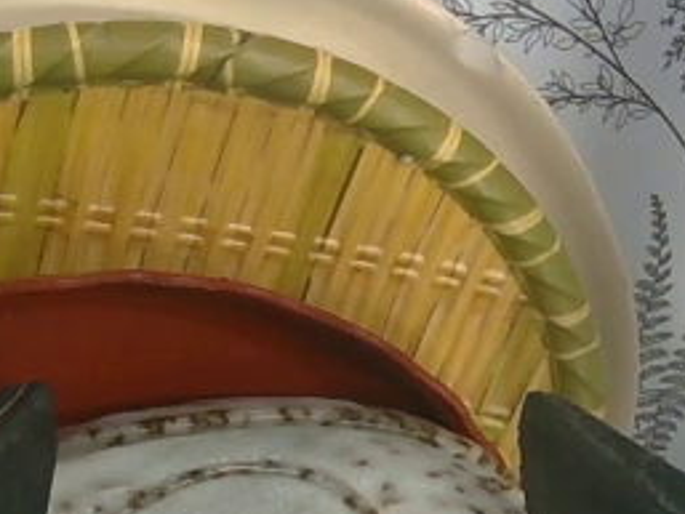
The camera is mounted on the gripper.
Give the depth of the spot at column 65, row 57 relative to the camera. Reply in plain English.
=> In camera coordinates, the spot at column 65, row 57 has a depth of 14.1 centimeters.
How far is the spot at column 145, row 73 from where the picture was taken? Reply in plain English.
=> The camera depth at the spot at column 145, row 73 is 14.6 centimeters.
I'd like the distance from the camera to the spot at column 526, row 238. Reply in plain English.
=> From the look of it, the spot at column 526, row 238 is 17.4 centimeters from the camera.
